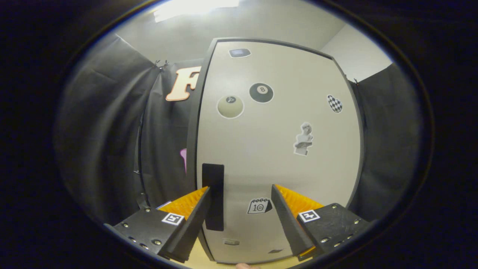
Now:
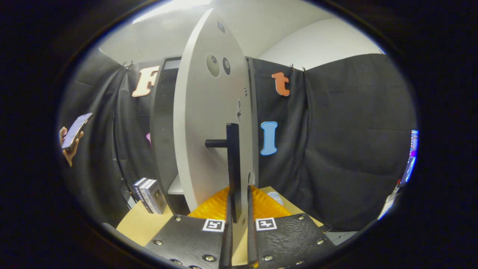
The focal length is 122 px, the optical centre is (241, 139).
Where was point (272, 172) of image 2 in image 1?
hidden
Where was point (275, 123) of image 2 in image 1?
hidden
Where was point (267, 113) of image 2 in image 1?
hidden
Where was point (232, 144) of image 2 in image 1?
moved
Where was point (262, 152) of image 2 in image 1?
hidden
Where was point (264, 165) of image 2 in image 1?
hidden
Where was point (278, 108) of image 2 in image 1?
hidden
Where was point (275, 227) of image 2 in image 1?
on the gripper
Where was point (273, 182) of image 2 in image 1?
hidden
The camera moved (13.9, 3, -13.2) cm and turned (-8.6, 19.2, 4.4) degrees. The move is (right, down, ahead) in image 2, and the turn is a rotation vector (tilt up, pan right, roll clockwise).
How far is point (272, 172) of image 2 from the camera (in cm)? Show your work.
In image 1: hidden, so can't triangulate
Depth: about 96.1 cm
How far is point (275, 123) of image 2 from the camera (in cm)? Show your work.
In image 1: hidden, so can't triangulate
Depth: about 93.7 cm
